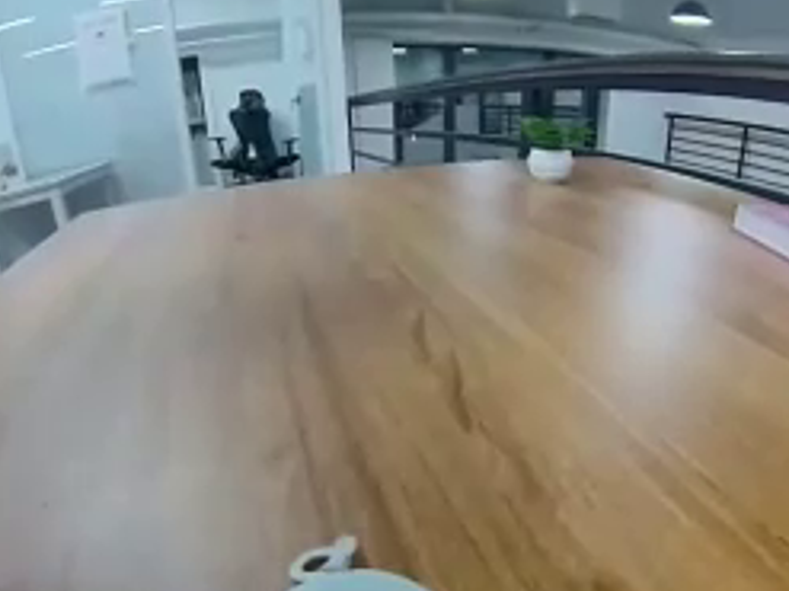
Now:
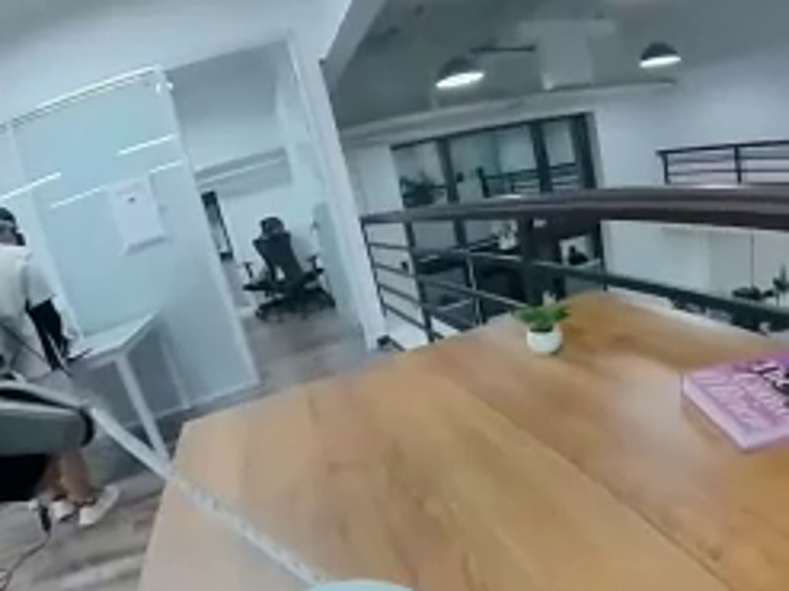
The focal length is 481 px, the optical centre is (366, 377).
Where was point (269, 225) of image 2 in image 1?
[249, 97]
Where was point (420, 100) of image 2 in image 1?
[434, 0]
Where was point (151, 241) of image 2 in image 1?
[115, 82]
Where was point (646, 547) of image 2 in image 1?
[737, 352]
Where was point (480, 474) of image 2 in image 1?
[456, 253]
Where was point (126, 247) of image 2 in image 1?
[86, 85]
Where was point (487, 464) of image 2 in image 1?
[466, 247]
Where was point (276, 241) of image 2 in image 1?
[253, 116]
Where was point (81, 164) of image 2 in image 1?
out of view
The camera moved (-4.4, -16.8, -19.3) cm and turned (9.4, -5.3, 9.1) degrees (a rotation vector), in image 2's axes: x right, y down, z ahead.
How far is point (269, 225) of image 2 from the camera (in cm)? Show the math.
Match in image 1: (249, 97)
Lens distortion: too large to triangulate
Depth ~ 509.2 cm
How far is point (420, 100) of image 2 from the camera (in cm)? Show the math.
Match in image 1: (434, 0)
Lens distortion: too large to triangulate
Depth ~ 511.4 cm
